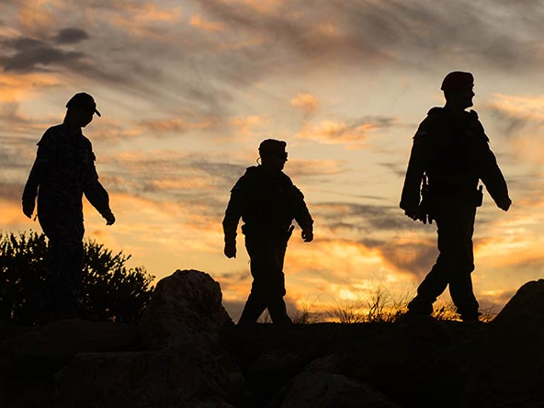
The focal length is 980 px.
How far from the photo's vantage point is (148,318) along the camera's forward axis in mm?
8818

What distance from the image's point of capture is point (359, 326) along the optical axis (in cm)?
910

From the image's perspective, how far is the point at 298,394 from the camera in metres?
7.09

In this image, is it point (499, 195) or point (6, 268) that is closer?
point (499, 195)

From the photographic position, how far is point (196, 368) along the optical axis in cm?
831

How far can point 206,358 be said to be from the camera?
8384mm

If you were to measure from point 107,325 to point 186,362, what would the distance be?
131 centimetres

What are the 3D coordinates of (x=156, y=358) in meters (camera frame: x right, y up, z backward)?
(-0.98, -1.32, -8.28)

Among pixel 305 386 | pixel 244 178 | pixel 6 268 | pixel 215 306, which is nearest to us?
pixel 305 386

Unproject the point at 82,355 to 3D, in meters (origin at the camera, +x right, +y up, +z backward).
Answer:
(-1.62, -1.29, -8.31)

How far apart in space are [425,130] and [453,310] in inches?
109

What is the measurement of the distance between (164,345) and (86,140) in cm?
350

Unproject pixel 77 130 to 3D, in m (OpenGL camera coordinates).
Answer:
(-2.21, 0.83, -11.02)

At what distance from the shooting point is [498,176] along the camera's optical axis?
9.79 m

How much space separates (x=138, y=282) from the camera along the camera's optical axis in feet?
52.1

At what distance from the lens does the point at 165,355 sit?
831 cm

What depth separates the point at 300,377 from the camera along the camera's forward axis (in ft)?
24.0

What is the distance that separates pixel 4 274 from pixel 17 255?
41 cm

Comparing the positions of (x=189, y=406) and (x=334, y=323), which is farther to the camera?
(x=334, y=323)

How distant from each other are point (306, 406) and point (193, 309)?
2406 mm

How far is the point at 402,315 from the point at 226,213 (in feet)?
8.39

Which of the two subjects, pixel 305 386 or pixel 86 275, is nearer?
pixel 305 386

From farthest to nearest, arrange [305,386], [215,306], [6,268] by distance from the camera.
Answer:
[6,268] > [215,306] > [305,386]
